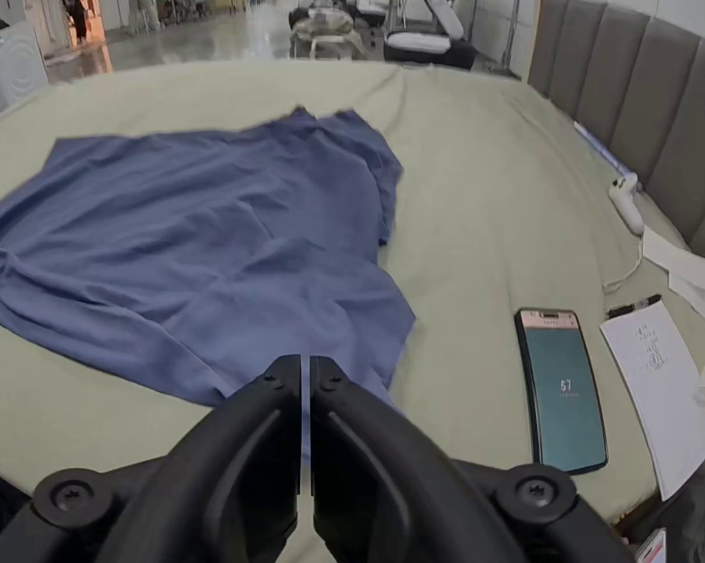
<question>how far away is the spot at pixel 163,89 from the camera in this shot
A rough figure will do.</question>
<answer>around 65 cm</answer>
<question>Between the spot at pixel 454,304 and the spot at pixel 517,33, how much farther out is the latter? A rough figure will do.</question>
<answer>around 200 cm</answer>
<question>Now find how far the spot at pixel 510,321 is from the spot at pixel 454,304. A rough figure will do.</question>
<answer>around 6 cm</answer>
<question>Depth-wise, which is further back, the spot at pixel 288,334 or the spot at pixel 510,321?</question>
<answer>the spot at pixel 510,321</answer>
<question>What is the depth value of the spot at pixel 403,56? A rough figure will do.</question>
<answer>around 202 cm</answer>
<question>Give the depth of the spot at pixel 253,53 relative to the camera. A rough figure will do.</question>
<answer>around 272 cm</answer>
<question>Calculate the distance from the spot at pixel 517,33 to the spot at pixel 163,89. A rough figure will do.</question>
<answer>around 328 cm</answer>
